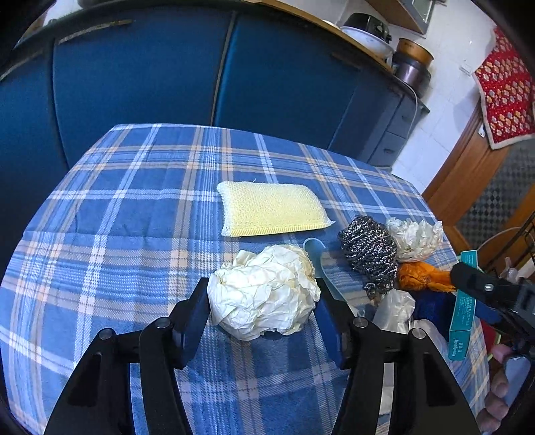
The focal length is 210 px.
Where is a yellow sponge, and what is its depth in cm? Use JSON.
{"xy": [273, 207], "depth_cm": 15.9}
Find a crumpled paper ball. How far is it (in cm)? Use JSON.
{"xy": [264, 291], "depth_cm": 9.2}
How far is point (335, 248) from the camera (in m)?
0.17
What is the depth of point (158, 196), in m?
0.17
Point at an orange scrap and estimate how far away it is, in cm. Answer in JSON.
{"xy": [423, 276], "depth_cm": 14.5}
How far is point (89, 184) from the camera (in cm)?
15.4
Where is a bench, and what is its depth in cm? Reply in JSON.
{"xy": [117, 218], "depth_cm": 14.0}
